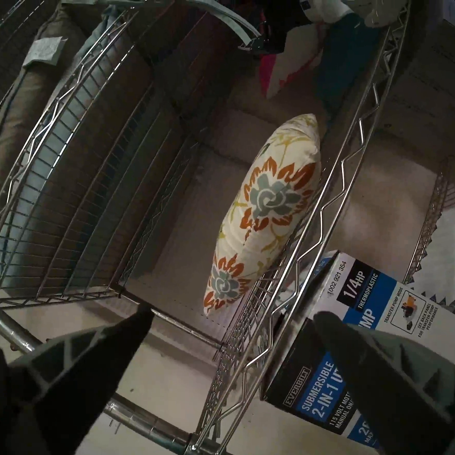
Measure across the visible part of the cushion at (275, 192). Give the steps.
True size ≈ 40.6 cm
Endpoints: (215, 310), (315, 117)
Size in pixels = √((315 - 215)² + (310 - 117)²) = 217 px
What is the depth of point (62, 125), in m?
0.32
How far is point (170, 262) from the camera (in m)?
0.85
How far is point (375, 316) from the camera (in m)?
0.28
